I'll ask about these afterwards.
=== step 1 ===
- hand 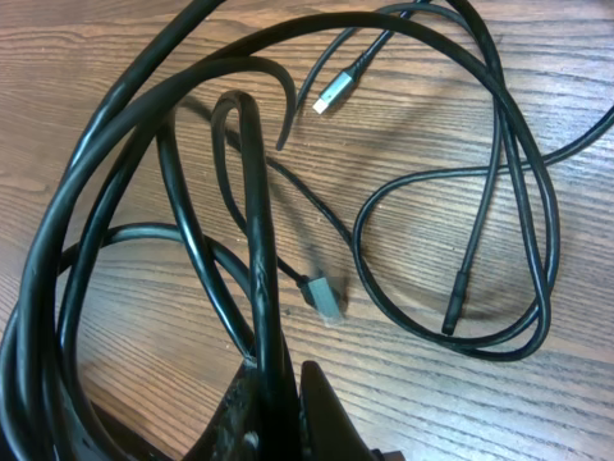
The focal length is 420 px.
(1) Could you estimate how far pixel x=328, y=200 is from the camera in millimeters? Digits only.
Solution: 267
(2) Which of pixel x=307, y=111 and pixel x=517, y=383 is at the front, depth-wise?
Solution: pixel x=517, y=383
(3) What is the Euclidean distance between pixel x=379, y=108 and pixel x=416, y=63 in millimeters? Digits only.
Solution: 31
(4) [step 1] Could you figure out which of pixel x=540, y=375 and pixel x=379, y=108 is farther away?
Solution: pixel x=379, y=108
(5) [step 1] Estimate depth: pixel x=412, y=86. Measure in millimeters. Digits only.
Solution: 237
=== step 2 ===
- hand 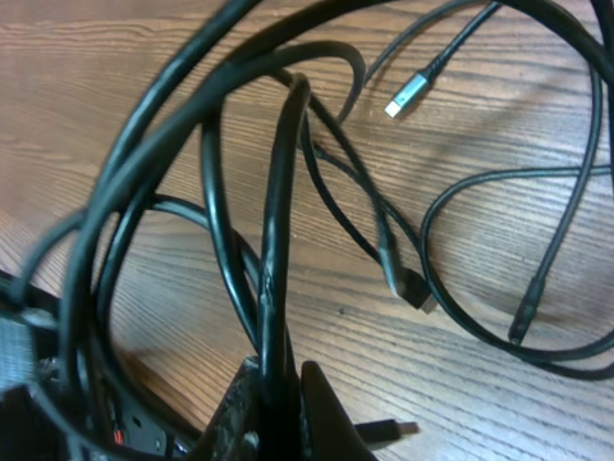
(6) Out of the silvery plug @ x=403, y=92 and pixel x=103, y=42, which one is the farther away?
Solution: pixel x=103, y=42
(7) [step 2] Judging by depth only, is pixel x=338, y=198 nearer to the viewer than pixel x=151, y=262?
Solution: Yes
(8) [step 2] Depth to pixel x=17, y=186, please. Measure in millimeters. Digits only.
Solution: 612
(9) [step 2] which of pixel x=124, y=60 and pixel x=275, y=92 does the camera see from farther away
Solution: pixel x=124, y=60
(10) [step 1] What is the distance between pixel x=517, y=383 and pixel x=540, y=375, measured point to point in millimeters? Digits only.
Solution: 12
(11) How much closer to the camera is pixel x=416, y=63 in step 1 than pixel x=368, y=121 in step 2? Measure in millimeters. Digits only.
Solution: 37
